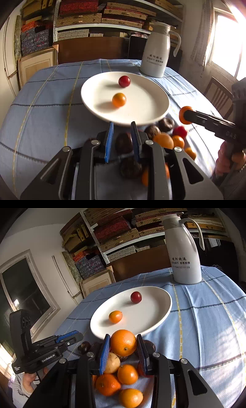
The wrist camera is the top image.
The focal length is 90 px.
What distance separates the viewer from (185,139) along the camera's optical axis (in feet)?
0.617

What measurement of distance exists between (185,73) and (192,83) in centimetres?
21.3

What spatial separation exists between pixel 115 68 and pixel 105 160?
0.468m

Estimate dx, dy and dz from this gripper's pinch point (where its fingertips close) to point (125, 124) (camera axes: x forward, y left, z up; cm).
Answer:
(4.0, -0.7, -0.8)

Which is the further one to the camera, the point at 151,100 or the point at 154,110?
the point at 151,100

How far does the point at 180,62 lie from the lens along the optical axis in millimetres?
1280

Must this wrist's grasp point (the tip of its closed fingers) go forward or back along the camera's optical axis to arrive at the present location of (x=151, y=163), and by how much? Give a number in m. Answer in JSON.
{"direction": "back", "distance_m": 0.078}

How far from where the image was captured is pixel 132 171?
11.6 centimetres

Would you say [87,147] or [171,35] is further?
[171,35]

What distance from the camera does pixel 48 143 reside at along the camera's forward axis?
14.1 cm

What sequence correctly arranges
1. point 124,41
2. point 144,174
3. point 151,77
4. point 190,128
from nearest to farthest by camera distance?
1. point 144,174
2. point 190,128
3. point 151,77
4. point 124,41

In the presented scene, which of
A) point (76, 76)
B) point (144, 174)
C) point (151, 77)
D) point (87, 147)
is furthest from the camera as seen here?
point (151, 77)

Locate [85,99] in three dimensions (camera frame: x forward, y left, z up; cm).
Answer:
(21.6, 8.7, 0.5)

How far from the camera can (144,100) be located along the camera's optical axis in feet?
0.957

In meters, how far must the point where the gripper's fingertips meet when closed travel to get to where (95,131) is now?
0.090

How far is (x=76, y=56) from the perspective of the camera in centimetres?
94.4

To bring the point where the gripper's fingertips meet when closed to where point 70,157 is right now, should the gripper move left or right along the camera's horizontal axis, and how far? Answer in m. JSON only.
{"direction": "left", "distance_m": 0.040}

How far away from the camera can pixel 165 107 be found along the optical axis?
23.5 centimetres

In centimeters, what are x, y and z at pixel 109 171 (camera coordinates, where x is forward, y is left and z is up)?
(13.0, 2.2, -12.2)

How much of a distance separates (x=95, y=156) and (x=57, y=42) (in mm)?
1246

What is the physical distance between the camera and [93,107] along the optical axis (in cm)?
22.3

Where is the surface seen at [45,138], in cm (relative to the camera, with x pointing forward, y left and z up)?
(14.8, 17.1, -8.3)

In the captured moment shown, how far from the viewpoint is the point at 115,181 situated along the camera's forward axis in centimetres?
11.7

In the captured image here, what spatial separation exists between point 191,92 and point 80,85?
520 mm

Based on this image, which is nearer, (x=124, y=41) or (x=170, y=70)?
(x=170, y=70)

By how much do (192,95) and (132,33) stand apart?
3.737 ft

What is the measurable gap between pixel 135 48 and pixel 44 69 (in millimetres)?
1027
